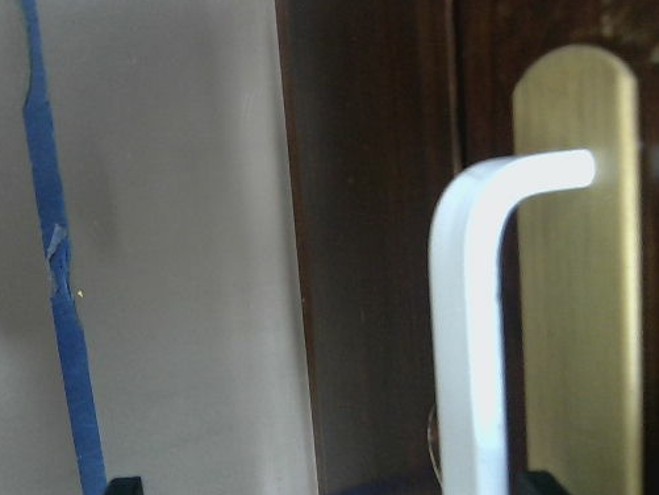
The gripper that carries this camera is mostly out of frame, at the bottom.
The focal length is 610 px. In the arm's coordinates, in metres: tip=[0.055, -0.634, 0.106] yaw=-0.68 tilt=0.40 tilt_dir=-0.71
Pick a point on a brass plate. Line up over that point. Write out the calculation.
Brass plate: at (578, 279)
Where the gripper would land: (204, 371)
Error right in the image ≈ 0.039 m
Error up in the image ≈ 0.058 m
Image right, in the arm's axes = (cos(yaw), sin(yaw)) = (cos(-0.68), sin(-0.68)) = (0.778, -0.629)
Image up, in the arm's axes = (-sin(yaw), cos(yaw)) = (0.629, 0.778)
Move = error right × image right + error up × image up = 0.039 × (0.778, -0.629) + 0.058 × (0.629, 0.778) = (0.067, 0.021) m
Goal = tip + move = (0.055, -0.634) + (0.067, 0.021) = (0.122, -0.613) m
Distance to move = √(0.067² + 0.021²) = 0.070 m
Lined up already (within 0.02 m)? 0.070 ≥ 0.02, so no
